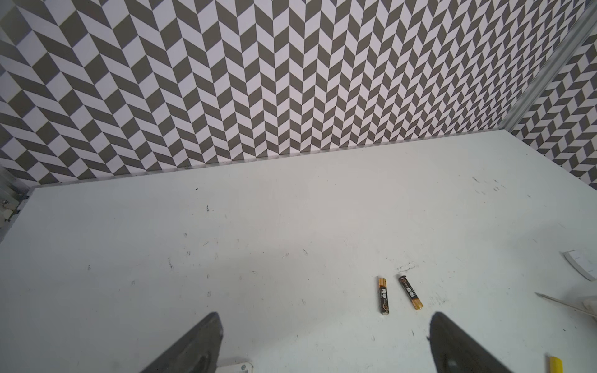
I'd like to know the distance between the spot at (442, 63) and the spot at (377, 199). Give it in cm. Reply in plain English. Going straight from the spot at (442, 63) to the spot at (377, 199) covers 34 cm.
Give me the direct distance from the spot at (223, 221) to the spot at (214, 268). Give it in cm. Reply in plain English. The 3D distance between the spot at (223, 221) and the spot at (214, 268) comes to 8 cm.
How far away does the spot at (223, 221) sit from the point where this was shot in cm? Reply in plain English. The picture puts the spot at (223, 221) at a depth of 34 cm.
For the spot at (181, 207) and the spot at (377, 199), which is farther from the camera? Reply in plain English. Of the spot at (181, 207) and the spot at (377, 199), the more remote from the camera is the spot at (377, 199).
how far apart the spot at (181, 207) and the spot at (178, 154)
Give it in cm. Reply in plain English. Measured in 3D, the distance from the spot at (181, 207) to the spot at (178, 154) is 13 cm.
Estimate depth: the spot at (214, 268). Give it in cm. Reply in plain English. The picture puts the spot at (214, 268) at a depth of 29 cm.
So how far away from us is the spot at (442, 63) in this picture in cm? Reply in plain English. From the lens, the spot at (442, 63) is about 47 cm away.
Find the distance between the spot at (178, 154) and the camera. Give it in cm. Reply in plain English. The spot at (178, 154) is at a depth of 41 cm.
